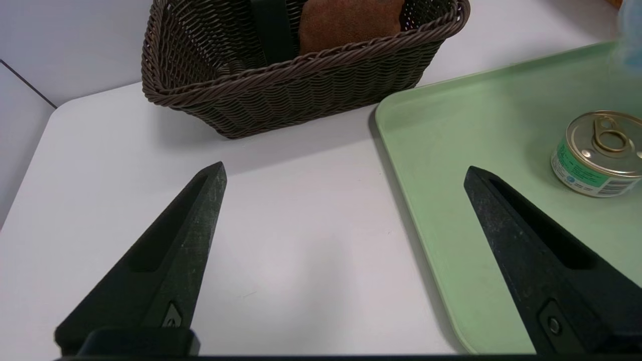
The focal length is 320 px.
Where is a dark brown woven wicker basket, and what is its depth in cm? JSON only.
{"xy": [279, 86], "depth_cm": 28.9}
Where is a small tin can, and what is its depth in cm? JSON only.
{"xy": [596, 159], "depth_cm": 24.5}
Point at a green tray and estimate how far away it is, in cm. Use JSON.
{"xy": [487, 119], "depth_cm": 32.6}
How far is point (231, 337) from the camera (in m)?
0.252
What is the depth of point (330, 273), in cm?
26.8
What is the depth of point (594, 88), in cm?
32.5
